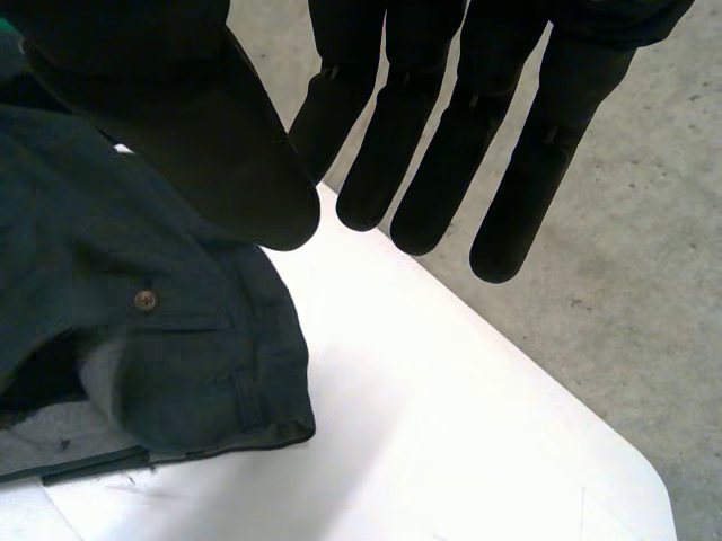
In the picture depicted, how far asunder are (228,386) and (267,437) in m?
0.05

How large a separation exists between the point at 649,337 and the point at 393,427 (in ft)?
1.23

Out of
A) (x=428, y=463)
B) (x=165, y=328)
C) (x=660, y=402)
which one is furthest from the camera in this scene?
(x=660, y=402)

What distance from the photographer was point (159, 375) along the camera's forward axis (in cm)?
28.4

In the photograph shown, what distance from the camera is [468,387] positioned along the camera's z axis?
1.735 feet

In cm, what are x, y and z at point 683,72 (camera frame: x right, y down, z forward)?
(36.0, -21.4, 48.5)

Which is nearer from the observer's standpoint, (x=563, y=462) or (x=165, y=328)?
(x=165, y=328)

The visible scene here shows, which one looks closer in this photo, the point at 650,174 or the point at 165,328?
the point at 165,328

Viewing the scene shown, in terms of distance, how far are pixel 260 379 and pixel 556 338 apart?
46.2 cm

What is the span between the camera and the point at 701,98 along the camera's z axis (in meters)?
0.48

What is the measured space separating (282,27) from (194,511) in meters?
0.69

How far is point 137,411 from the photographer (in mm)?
267

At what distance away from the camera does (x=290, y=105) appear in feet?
2.40

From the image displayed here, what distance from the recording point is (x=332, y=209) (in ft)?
2.19

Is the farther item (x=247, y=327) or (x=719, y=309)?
(x=719, y=309)

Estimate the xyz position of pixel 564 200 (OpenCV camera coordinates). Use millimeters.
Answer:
(269, -87, 574)

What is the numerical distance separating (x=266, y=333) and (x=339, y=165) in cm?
43.0

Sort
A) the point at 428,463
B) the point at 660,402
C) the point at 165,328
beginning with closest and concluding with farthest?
1. the point at 165,328
2. the point at 428,463
3. the point at 660,402

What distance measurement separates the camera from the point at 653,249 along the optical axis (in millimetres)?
540

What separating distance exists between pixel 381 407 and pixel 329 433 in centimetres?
7.5

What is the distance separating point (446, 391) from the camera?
0.50 m

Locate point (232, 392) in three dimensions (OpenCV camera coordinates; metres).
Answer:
(-0.086, 0.087, 0.307)

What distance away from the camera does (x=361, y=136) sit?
68.5 cm
